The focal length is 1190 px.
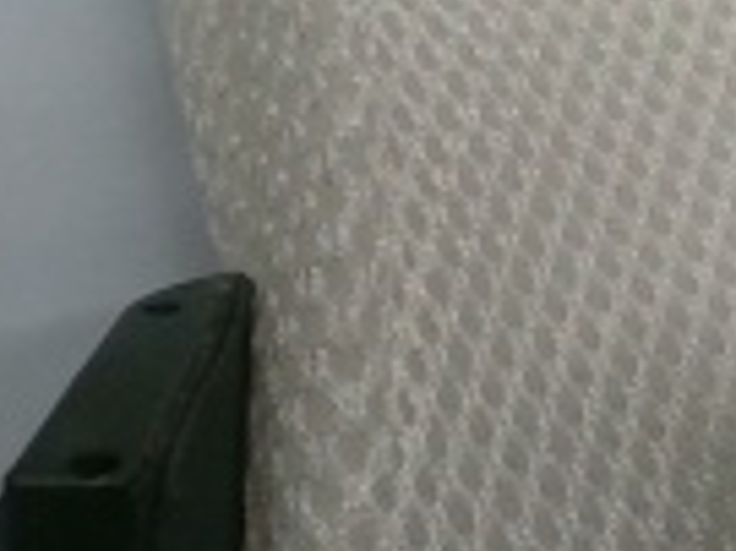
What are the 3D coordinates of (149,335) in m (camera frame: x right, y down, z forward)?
(-0.015, 0.004, 0.084)

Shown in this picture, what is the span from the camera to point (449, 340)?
10.0 centimetres

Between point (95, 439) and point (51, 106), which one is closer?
point (95, 439)

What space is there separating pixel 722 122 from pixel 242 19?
0.161 ft

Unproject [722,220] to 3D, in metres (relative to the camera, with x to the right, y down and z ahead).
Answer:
(0.034, -0.005, 0.113)

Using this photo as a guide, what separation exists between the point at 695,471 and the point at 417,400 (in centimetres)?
2.5

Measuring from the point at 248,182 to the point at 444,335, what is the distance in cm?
2.1

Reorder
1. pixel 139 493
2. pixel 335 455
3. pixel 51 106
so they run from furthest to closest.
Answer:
1. pixel 51 106
2. pixel 335 455
3. pixel 139 493

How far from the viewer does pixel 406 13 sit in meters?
0.116

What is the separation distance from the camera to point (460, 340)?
100 mm

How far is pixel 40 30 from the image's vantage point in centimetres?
12.8

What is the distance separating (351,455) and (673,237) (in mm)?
39

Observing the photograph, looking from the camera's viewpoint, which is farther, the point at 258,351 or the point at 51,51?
the point at 51,51

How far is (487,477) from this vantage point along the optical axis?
0.315ft

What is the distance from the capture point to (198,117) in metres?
0.107

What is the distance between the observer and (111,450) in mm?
69

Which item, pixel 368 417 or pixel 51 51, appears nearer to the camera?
pixel 368 417

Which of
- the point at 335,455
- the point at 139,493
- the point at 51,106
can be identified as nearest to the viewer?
the point at 139,493

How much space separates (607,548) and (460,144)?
39 millimetres

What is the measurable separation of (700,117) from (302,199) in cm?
4.4

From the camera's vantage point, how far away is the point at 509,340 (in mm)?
102

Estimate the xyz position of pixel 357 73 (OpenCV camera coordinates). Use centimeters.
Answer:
(-0.1, -1.8, 10.9)

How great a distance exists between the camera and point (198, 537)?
7.7 cm
